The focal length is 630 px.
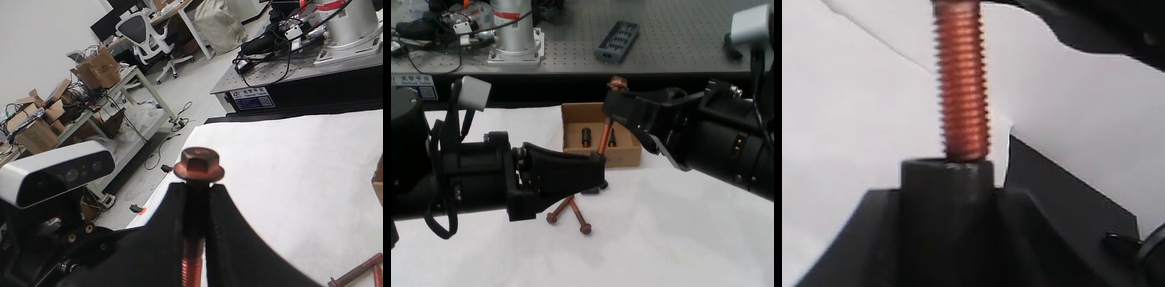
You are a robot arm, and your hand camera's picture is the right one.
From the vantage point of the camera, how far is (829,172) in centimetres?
52.9

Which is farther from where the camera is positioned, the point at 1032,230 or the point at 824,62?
the point at 824,62

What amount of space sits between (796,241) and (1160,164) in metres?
0.45

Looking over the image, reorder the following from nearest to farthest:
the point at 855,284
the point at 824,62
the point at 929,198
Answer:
the point at 855,284 → the point at 929,198 → the point at 824,62

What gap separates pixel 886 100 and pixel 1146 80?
0.28 meters

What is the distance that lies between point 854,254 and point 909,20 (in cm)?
65.5

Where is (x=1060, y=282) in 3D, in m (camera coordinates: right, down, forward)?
(0.011, 0.018, 0.086)

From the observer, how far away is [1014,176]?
70.5 centimetres

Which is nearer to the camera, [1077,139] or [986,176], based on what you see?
[986,176]

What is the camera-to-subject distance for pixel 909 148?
24.29 inches

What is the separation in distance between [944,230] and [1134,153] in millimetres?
670

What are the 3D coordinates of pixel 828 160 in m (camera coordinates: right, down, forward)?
(-0.124, 0.014, 0.540)

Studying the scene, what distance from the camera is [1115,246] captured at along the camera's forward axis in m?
0.69

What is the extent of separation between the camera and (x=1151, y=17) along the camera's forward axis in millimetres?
135

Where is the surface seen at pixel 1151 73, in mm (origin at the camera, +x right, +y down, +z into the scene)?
(193, -77, 695)

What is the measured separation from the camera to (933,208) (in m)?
0.11

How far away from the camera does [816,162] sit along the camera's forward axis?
1.734 feet

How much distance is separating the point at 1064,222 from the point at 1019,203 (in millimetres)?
593

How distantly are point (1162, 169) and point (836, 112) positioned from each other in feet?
1.26

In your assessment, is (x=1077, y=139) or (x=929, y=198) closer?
(x=929, y=198)

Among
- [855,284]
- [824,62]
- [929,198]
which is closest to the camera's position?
[855,284]

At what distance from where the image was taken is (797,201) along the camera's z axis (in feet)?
1.60

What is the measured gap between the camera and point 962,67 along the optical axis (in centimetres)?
11.0
